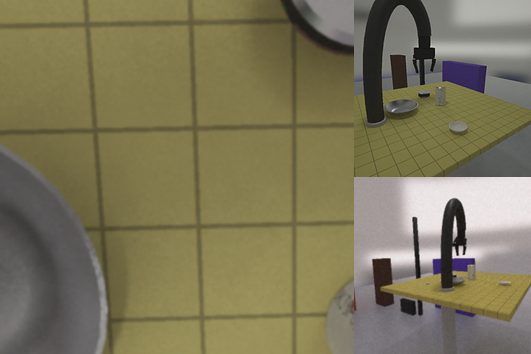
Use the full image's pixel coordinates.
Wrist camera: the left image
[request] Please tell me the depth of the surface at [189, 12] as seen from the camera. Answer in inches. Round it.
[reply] 11 inches
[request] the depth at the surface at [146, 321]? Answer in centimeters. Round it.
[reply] 29 centimeters
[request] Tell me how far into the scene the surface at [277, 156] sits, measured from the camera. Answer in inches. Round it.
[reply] 11 inches
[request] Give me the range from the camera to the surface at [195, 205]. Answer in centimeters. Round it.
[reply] 29 centimeters
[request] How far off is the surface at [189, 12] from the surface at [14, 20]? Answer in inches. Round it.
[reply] 4 inches
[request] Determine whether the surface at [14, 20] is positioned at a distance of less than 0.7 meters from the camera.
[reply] Yes
